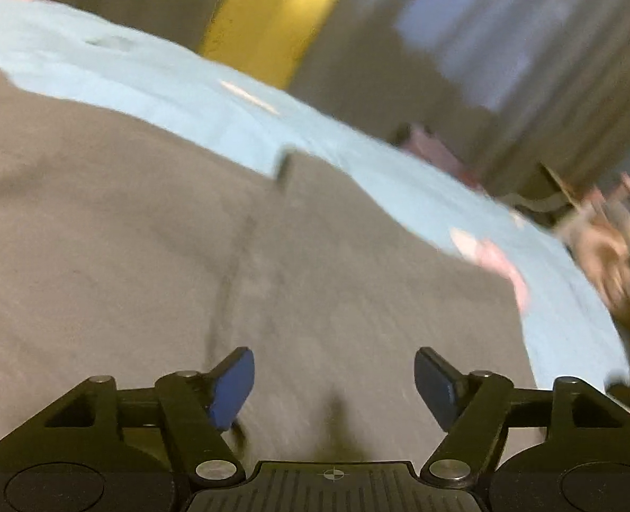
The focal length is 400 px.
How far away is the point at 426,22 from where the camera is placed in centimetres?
105.2

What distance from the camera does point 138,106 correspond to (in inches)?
12.46

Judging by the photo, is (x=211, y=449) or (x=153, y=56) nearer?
(x=211, y=449)

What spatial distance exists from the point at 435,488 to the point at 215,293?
0.195m

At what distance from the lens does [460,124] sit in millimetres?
1361

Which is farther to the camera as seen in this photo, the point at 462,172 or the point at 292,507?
the point at 462,172

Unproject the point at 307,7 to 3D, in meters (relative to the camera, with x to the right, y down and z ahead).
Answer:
(-0.030, -0.710, 0.969)

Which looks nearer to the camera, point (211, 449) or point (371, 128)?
point (211, 449)

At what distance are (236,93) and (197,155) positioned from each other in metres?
0.190

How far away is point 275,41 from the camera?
40.76 inches

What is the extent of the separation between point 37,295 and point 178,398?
0.450ft

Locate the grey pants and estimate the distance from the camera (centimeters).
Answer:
[119, 238], 21.4 centimeters

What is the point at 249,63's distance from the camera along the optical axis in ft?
3.550

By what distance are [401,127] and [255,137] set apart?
109.0 cm

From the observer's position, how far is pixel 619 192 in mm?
1215

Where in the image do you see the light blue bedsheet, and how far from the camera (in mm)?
(162, 74), 373 mm

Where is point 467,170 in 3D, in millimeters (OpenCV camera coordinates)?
(591, -335, 1432)

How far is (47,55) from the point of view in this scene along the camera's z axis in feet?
0.970

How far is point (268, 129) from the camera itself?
402 mm
